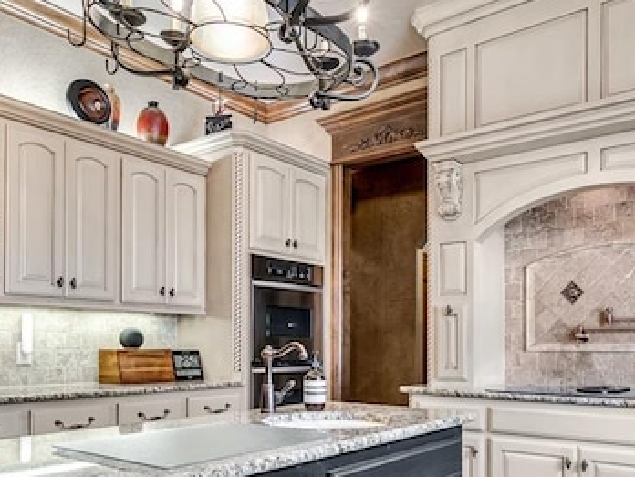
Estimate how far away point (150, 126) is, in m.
3.988
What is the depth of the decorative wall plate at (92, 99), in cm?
371.9
